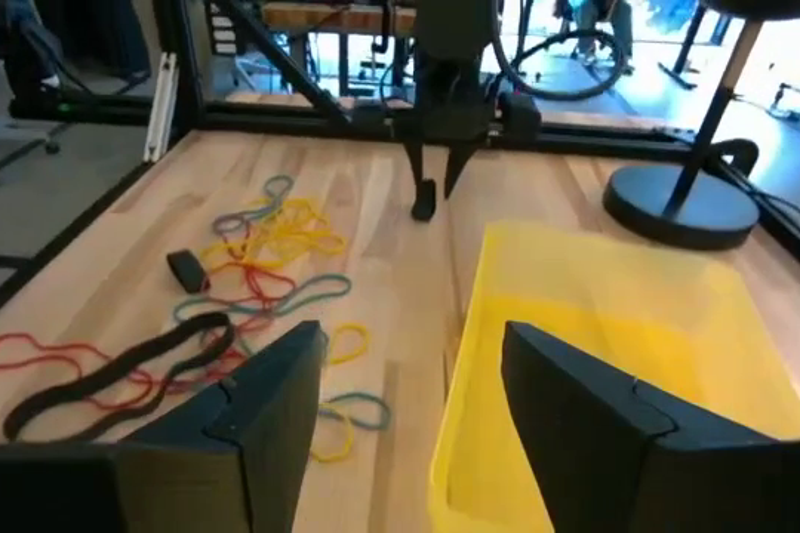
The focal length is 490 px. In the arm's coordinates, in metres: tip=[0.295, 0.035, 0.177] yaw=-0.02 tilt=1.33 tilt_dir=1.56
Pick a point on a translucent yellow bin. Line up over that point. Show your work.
Translucent yellow bin: at (649, 305)
Where the gripper would land: below the image
Offset right in the image ≈ 0.213 m
Offset up in the image ≈ 0.229 m
Image right, in the arm's axes = (cos(yaw), sin(yaw)) = (cos(-0.02), sin(-0.02)) = (1.000, -0.020)
Image up, in the arm's axes = (-sin(yaw), cos(yaw)) = (0.020, 1.000)
Move = offset right · image right + offset up · image up = 0.213 · (1.000, -0.020) + 0.229 · (0.020, 1.000) = (0.218, 0.225) m
New position = tip + move = (0.295, 0.035) + (0.218, 0.225) = (0.513, 0.260) m
Distance to move = √(0.218² + 0.225²) = 0.313 m
Already lined up (within 0.02 m)? 0.313 ≥ 0.02, so no
